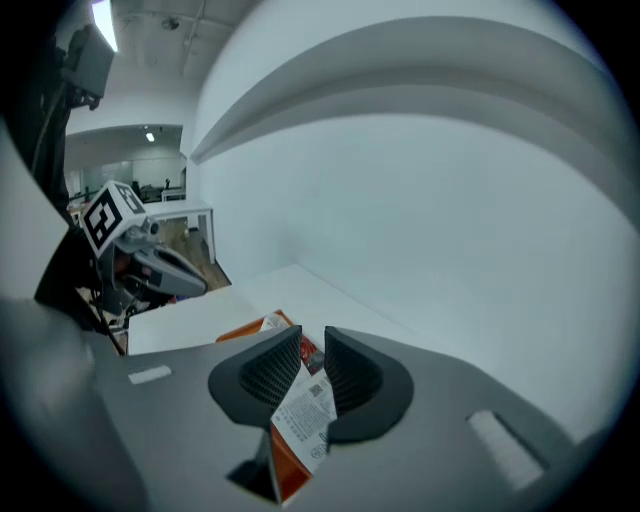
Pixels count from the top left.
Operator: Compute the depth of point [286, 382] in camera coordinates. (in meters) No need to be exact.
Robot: 0.09
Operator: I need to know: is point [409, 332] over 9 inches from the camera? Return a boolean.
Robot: true
